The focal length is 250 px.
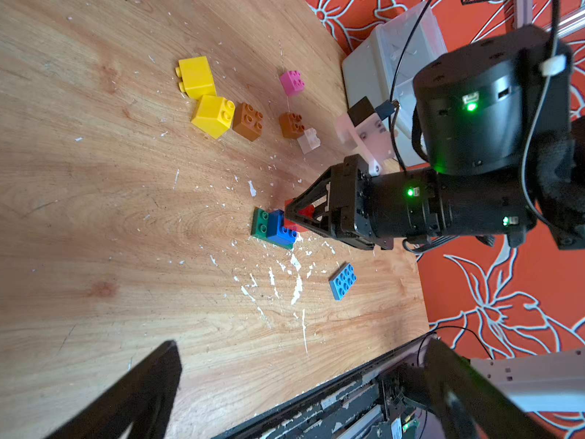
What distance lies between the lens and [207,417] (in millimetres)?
220

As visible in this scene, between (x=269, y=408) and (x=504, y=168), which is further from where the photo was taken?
(x=269, y=408)

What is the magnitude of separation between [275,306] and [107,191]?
0.662 feet

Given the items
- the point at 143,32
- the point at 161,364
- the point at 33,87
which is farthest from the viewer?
the point at 143,32

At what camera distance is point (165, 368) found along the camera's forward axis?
91mm

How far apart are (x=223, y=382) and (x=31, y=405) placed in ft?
0.422

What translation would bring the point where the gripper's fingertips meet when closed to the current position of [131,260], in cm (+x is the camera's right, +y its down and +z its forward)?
(-13.2, -1.7, 10.5)

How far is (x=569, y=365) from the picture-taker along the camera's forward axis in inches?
12.56

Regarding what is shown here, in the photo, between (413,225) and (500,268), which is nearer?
(413,225)

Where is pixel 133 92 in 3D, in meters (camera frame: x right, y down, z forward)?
(-0.148, -0.111, 0.230)

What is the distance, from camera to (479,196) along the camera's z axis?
0.628 feet

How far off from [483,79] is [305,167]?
279 mm

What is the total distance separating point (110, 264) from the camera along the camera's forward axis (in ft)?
0.631

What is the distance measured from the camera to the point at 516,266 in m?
0.626

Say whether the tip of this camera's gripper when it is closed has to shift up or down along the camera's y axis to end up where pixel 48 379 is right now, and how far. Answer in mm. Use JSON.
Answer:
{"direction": "down", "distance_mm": 44}

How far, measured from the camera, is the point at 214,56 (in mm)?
312

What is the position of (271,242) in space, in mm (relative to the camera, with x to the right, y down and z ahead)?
(-26, 27, 313)

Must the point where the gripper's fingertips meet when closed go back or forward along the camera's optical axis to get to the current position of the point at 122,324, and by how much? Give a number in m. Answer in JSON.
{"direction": "forward", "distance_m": 0.093}

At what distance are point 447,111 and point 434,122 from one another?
1.0 centimetres

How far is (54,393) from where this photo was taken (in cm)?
15.9

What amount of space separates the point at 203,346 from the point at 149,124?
201mm

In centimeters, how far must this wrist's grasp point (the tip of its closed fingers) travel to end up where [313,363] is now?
26.6

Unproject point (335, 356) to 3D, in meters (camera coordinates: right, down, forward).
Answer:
(0.063, 0.187, 0.363)

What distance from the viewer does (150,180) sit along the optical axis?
0.225 m

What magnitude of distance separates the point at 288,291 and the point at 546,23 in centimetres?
92.9

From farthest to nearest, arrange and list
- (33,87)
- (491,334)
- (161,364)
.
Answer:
1. (491,334)
2. (33,87)
3. (161,364)

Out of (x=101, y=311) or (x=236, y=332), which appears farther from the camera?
(x=236, y=332)
